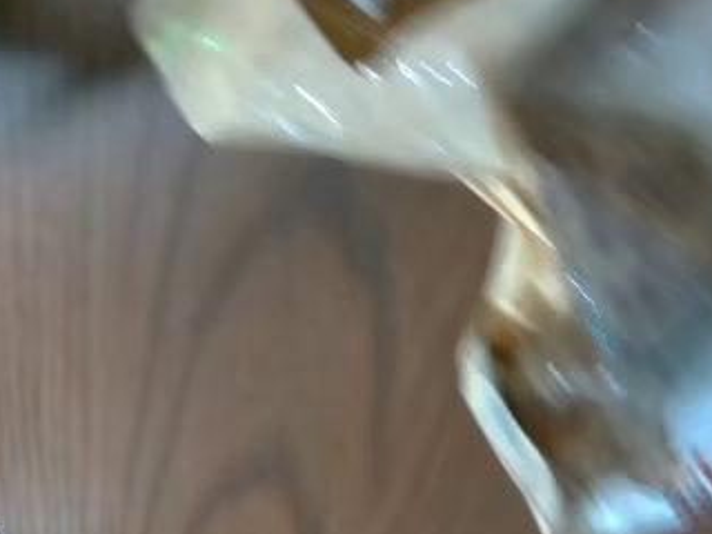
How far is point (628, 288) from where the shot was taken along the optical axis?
0.159 m

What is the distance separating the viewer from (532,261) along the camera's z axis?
180 millimetres

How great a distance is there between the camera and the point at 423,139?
5.55 inches

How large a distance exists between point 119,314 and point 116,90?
0.076 meters

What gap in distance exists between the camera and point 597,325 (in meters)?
0.163

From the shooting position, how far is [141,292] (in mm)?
236

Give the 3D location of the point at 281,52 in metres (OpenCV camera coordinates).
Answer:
(-0.015, -0.042, 0.144)

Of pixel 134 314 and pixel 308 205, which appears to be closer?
pixel 308 205

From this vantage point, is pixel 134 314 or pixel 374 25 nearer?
pixel 374 25

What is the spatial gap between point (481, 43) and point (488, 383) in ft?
0.280

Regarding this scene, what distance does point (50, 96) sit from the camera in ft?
0.690

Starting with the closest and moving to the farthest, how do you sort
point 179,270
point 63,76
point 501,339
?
point 501,339 → point 63,76 → point 179,270

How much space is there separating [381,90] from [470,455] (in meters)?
0.147

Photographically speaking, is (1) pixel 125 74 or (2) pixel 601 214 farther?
(1) pixel 125 74

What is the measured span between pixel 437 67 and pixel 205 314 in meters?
0.130

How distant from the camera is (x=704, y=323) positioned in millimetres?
166

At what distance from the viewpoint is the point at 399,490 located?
0.838ft

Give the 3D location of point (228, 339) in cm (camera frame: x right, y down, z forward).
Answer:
(-4.2, 2.4, 23.8)

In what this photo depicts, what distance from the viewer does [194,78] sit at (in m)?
0.156

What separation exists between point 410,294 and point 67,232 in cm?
11.1

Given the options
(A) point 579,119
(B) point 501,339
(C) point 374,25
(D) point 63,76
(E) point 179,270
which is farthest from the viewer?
(E) point 179,270

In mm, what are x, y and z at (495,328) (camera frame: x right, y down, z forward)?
(36, 16, 188)

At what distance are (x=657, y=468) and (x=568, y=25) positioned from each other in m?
0.116
